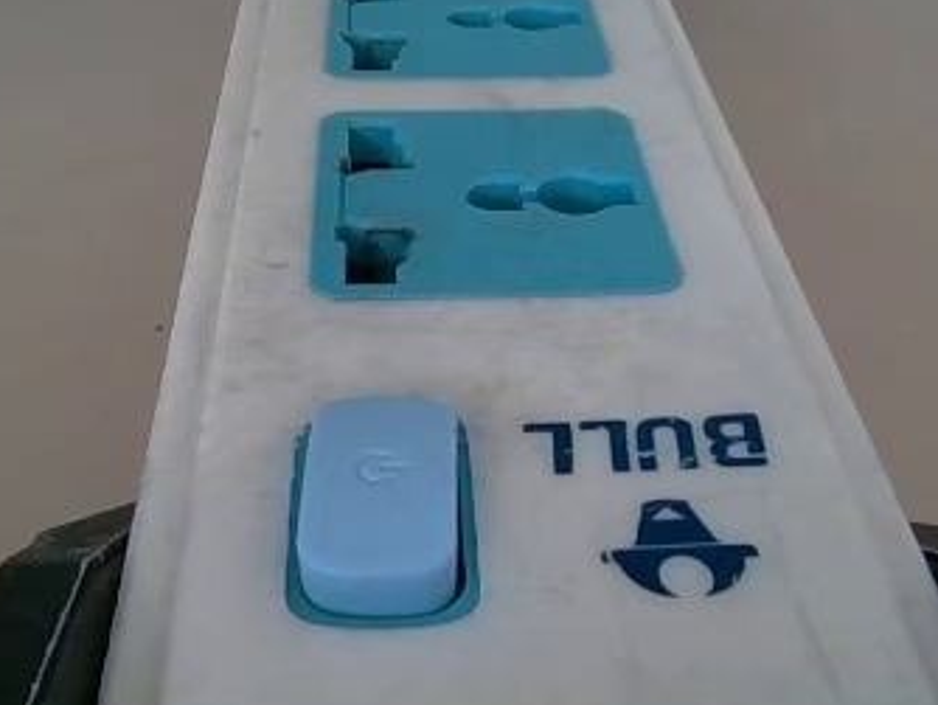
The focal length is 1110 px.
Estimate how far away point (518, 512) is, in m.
0.077
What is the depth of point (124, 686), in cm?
6.8
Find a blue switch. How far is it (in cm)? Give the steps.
Pixel: (377, 529)
Edge pixels: (299, 506), (459, 506)
Apparent size = 459 - 299 = 160 px
Actual size ~ 1.0 cm
Depth = focal length * actual size / apparent size = 1110 * 1.0 / 160 = 6.9 cm
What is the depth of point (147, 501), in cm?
7.9
